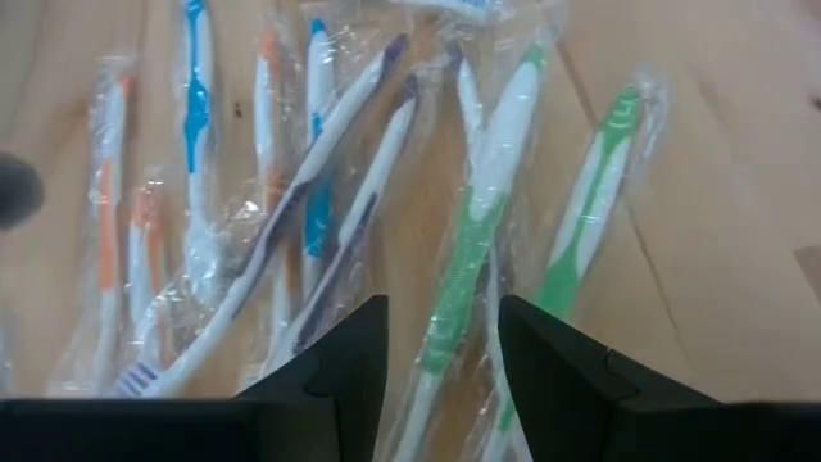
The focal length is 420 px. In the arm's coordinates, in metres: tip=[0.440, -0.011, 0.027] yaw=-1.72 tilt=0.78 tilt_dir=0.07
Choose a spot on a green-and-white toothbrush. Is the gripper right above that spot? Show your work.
Green-and-white toothbrush: pixel (481, 258)
Where the gripper would land: (464, 329)
Error right in the image ≈ 0.007 m
Error up in the image ≈ 0.022 m
Image right, in the arm's axes = (cos(yaw), sin(yaw)) = (cos(-1.72), sin(-1.72)) = (-0.149, -0.989)
Image up, in the arm's axes = (-sin(yaw), cos(yaw)) = (0.989, -0.149)
Move = error right · image right + error up · image up = 0.007 · (-0.149, -0.989) + 0.022 · (0.989, -0.149) = (0.021, -0.010) m
Goal = tip + move = (0.440, -0.011) + (0.021, -0.010) = (0.461, -0.021) m
Distance to move = √(0.021² + (-0.010)²) = 0.023 m
Lined up (within 0.02 m)? 0.023 ≥ 0.02, so no
